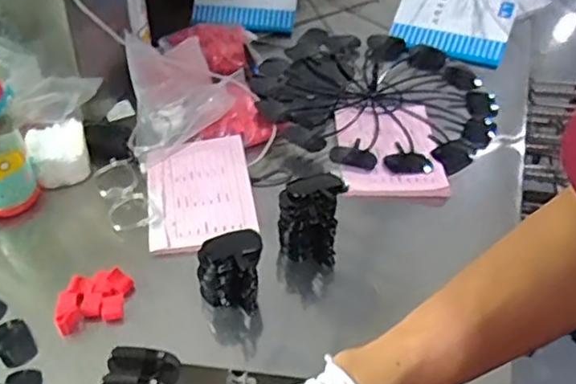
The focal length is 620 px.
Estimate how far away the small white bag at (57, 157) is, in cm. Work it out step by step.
Edge pixels: (52, 124), (68, 186)
Actual span: about 8.2 cm
Apparent span = sqrt((68 - 52)^2 + (186 - 124)^2) = 64 px
Depth = focal length * actual span / apparent span = 620 * 8.2 / 64 = 79.4 cm
